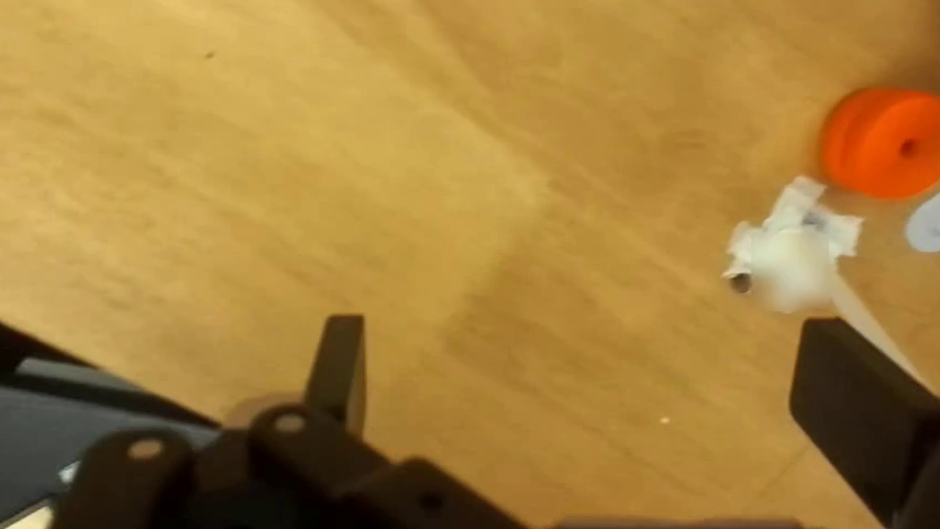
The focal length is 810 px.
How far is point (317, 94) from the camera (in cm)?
25.1
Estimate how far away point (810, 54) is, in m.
0.271
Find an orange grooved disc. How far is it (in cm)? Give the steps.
Location: (892, 145)
Endpoints: (879, 199), (896, 89)
Span in the image = √((896 − 879)² + (199 − 89)²) = 111 px
Actual span ≈ 3.7 cm
Distance = focal length × actual span / span in the image = 810 × 3.7 / 111 = 27.0 cm
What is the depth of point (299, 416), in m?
0.116
